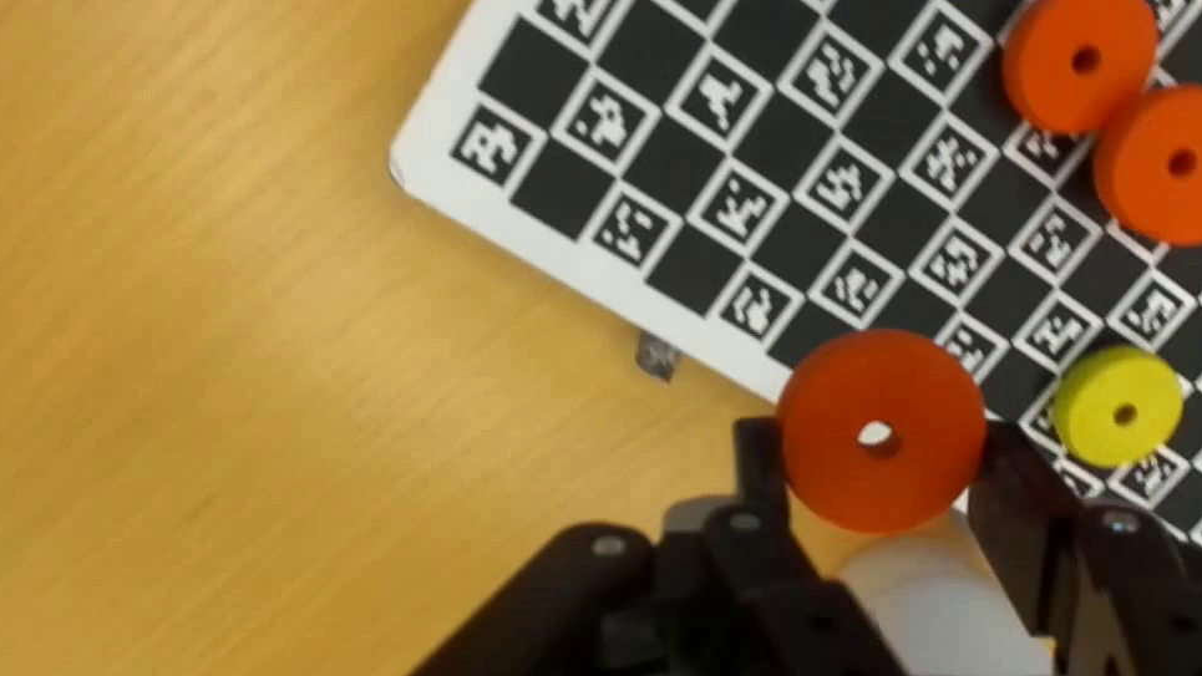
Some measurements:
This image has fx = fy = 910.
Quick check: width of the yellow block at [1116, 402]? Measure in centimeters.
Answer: 3.7 centimeters
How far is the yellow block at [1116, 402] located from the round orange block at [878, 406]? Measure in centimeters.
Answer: 13.2 centimeters
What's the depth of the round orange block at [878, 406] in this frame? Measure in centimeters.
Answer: 16.3 centimeters
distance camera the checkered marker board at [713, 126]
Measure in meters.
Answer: 0.226 meters
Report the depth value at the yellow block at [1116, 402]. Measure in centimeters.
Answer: 26.3 centimeters
